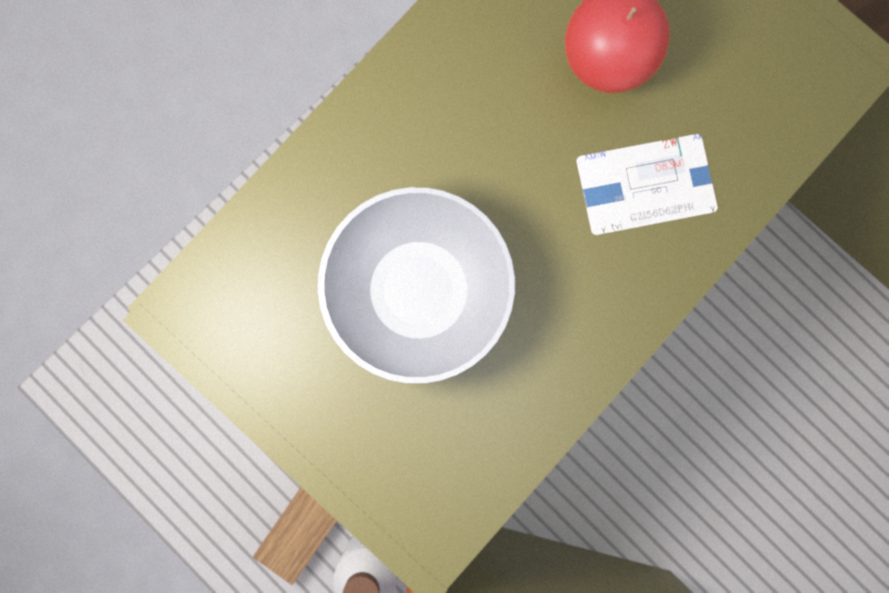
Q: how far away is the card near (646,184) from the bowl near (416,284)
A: Roughly 16.9 cm in a straight line.
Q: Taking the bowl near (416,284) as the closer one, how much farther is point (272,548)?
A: 19.9 cm, approximately.
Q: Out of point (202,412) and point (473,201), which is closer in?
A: Point (473,201) is closer to the camera.
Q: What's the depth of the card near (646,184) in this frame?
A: Depth: 46.7 cm.
